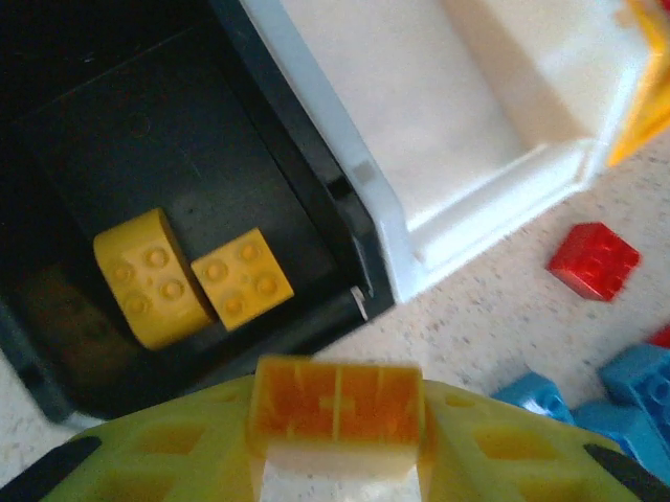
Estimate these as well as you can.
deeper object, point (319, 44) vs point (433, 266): Point (319, 44)
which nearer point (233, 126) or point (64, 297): Point (64, 297)
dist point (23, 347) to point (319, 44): 184 millimetres
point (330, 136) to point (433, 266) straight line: 77 millimetres
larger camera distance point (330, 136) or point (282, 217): Point (282, 217)
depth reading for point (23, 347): 124 millimetres
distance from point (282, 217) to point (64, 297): 100 millimetres
